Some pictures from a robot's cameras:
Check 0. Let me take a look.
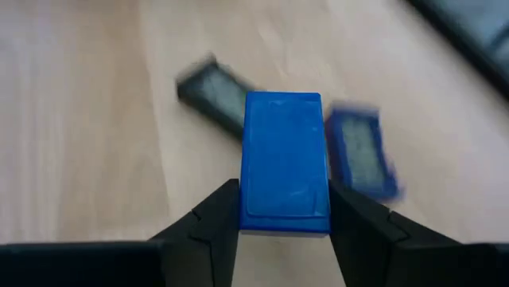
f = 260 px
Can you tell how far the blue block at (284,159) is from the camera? 104 millimeters
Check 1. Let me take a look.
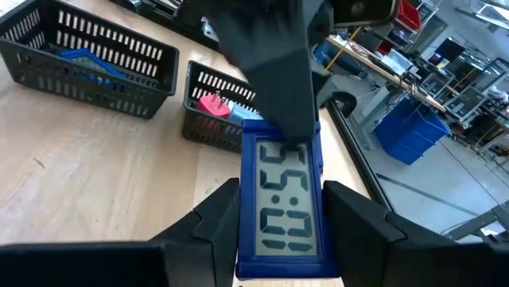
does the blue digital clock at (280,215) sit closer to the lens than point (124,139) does yes
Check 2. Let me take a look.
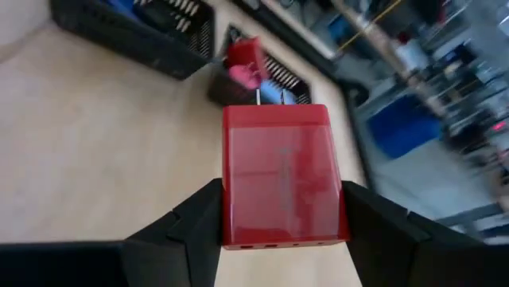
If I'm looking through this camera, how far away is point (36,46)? 205 millimeters
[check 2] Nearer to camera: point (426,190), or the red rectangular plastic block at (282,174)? the red rectangular plastic block at (282,174)
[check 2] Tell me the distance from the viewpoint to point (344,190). 93 millimeters
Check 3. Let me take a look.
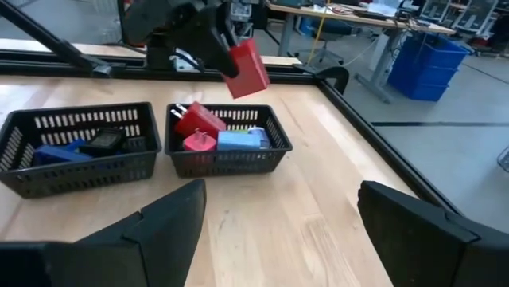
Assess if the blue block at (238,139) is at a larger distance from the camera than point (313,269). yes
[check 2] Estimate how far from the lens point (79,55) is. 226 millimeters
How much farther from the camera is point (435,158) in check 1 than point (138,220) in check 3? 3762 millimeters
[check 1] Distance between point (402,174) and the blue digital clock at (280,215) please 3123 millimeters
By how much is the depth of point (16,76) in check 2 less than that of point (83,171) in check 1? 31 millimeters
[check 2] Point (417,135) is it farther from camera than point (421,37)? no
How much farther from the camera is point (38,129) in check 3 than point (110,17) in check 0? 107 millimeters
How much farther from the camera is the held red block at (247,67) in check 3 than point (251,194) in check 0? 183 millimeters
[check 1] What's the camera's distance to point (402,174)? 2766 millimeters
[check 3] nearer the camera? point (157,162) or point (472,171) point (157,162)
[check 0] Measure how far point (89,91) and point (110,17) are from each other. 81 millimeters
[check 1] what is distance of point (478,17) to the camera 4120 millimeters
